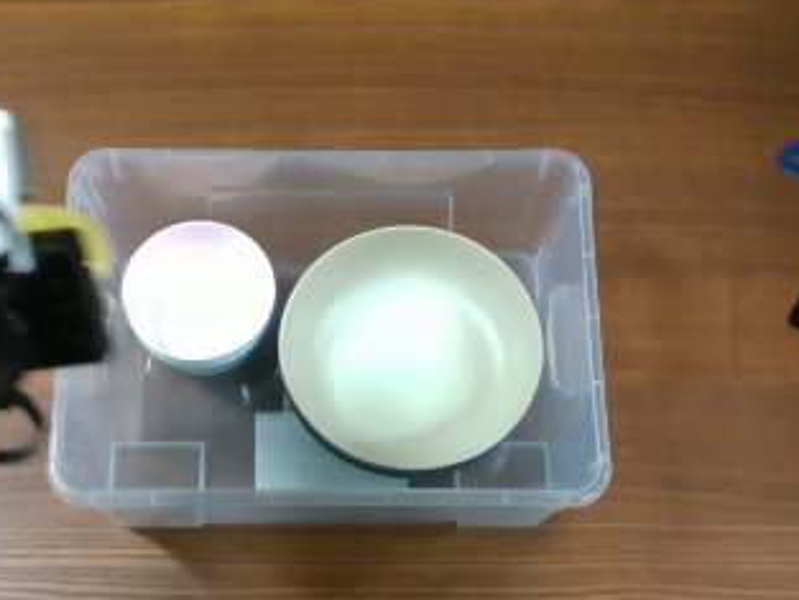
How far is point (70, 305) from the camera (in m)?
0.59
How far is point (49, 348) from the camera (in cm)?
60.8
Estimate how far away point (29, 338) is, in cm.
57.3
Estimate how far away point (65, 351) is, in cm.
60.8
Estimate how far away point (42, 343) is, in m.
0.59
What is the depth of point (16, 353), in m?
0.56
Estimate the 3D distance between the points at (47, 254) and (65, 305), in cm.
2.8
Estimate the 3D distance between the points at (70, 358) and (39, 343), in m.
0.03
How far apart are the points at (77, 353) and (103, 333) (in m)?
0.02
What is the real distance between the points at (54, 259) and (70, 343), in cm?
4.6
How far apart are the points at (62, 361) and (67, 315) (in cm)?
2.7
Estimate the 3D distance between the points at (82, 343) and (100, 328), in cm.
1.4
